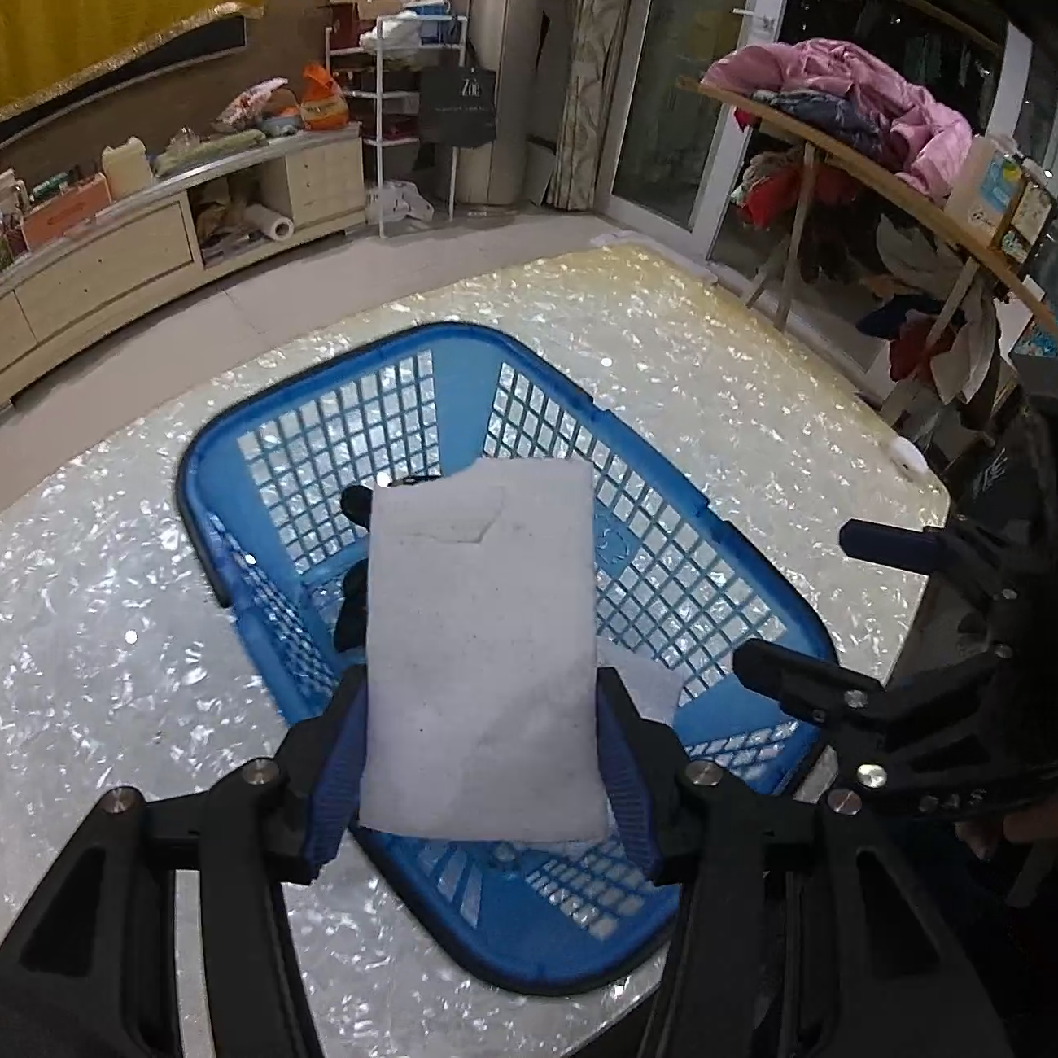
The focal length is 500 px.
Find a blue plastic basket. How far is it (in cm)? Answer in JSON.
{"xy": [431, 398], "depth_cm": 26.4}
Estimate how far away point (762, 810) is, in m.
0.062
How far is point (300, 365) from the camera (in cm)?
41.5
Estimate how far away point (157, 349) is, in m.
1.080
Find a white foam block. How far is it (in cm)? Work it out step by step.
Position in the image: (481, 652)
Edges: (367, 650), (595, 650)
Size in pixels = 595 − 367 = 228 px
Actual size ≈ 4.9 cm
Depth = focal length × actual size / size in pixels = 500 × 4.9 / 228 = 10.7 cm
